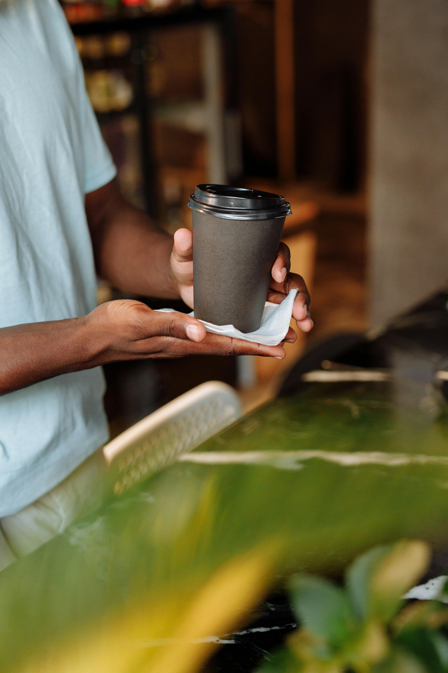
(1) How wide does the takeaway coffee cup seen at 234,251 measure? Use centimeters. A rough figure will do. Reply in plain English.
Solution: Measured across, the takeaway coffee cup seen at 234,251 comes to 7 centimeters.
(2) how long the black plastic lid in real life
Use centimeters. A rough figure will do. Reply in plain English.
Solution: The length of the black plastic lid is about 9 centimeters.
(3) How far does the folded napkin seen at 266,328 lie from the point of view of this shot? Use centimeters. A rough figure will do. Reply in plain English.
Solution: The depth of the folded napkin seen at 266,328 is 95 centimeters.
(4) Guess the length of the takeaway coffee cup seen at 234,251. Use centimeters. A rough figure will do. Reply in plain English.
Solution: The actual length of the takeaway coffee cup seen at 234,251 is close to 12 centimeters.
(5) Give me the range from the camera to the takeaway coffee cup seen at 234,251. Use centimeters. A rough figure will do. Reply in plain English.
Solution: From the lens, the takeaway coffee cup seen at 234,251 is about 89 centimeters away.
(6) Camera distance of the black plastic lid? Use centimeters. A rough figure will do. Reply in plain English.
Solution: From where the picture was taken, the black plastic lid is about 85 centimeters away.
